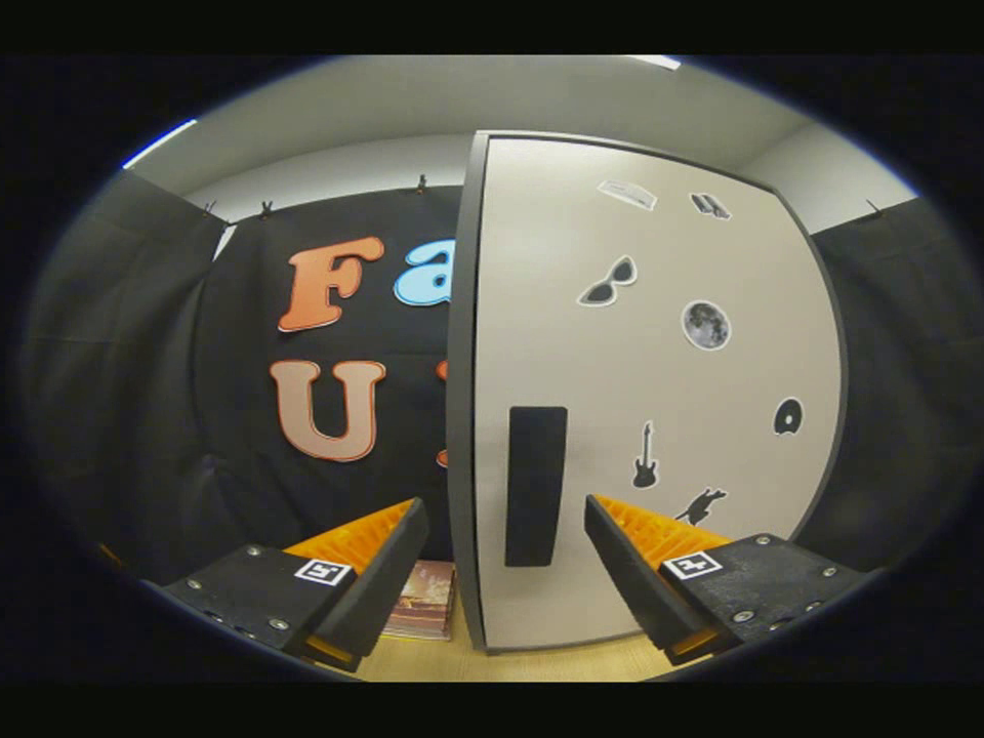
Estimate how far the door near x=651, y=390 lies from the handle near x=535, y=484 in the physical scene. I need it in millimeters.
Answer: 114 mm
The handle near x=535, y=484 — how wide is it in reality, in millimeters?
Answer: Something like 36 mm.
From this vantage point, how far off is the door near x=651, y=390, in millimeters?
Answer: Close to 209 mm.
